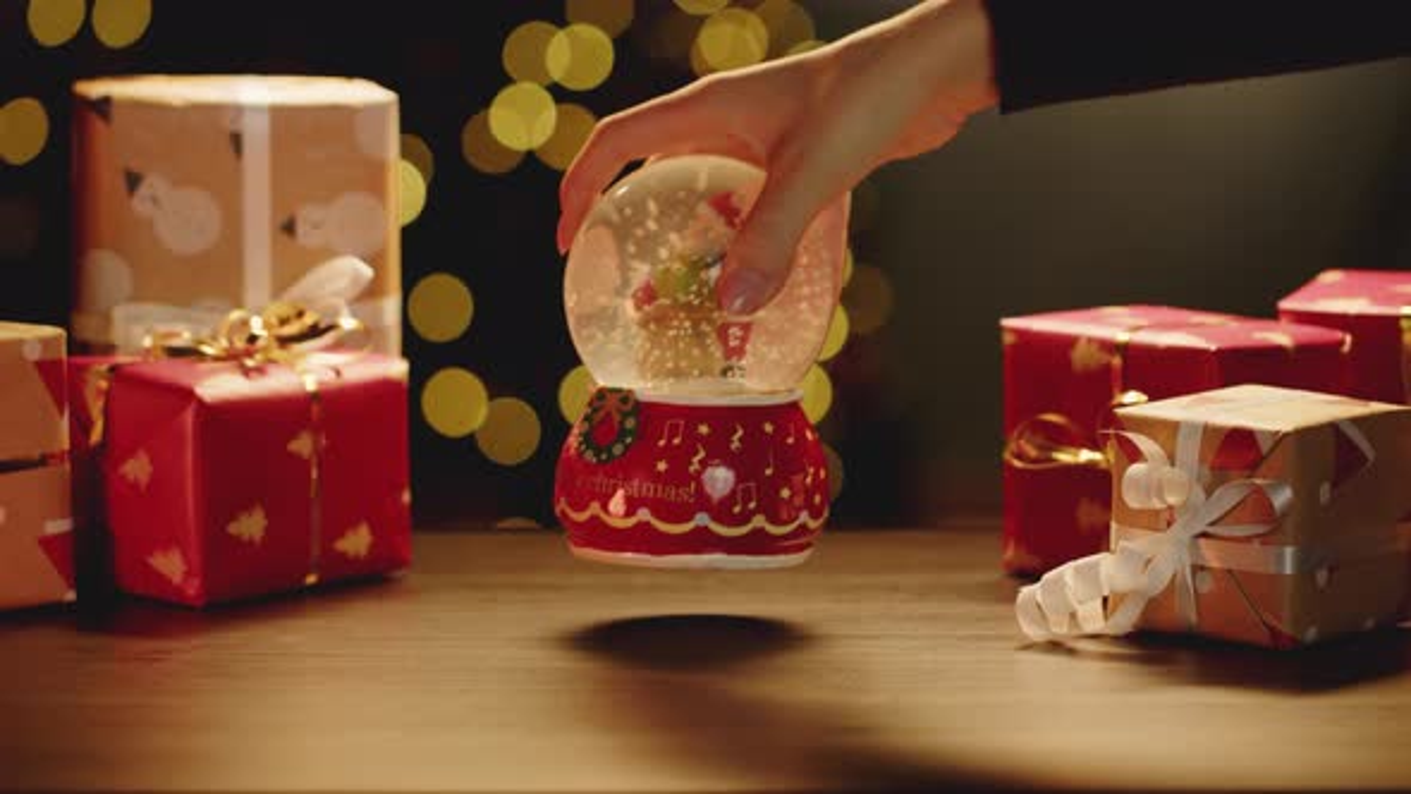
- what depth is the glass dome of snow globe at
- It's roughly 124 centimeters from the lens.
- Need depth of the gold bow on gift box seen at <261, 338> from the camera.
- That's 132 centimeters.
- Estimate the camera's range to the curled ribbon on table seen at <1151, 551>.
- Close to 123 centimeters.
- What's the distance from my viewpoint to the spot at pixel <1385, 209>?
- That's 150 centimeters.
